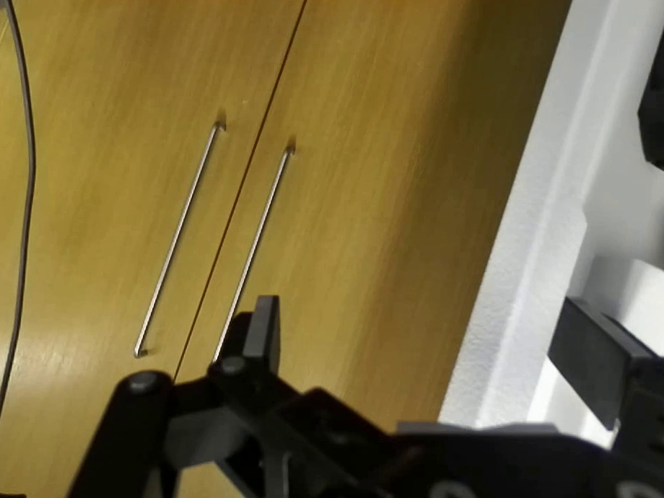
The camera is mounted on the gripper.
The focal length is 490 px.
Q: Could you work out the distance between the spot at pixel x=260, y=235 and the spot at pixel x=134, y=244 in m? No need to be exact.
A: 0.3
Q: Camera distance of the spot at pixel x=260, y=235 in m? No need to be exact.
A: 1.3
Q: How far off is the spot at pixel x=453, y=96 from whoever took this picture in m? No need to be exact.
A: 1.3
Q: Let me check the distance from the spot at pixel x=98, y=385 to the spot at pixel x=430, y=348. Give it in m. No need to be exact.
A: 0.9
Q: Depth reading at the spot at pixel x=452, y=31 in m? No need to be exact.
A: 1.3
Q: the depth at the spot at pixel x=465, y=202 in m? No need to be exact.
A: 1.3
Q: Range to the spot at pixel x=98, y=385 in m? No need to be exact.
A: 1.3
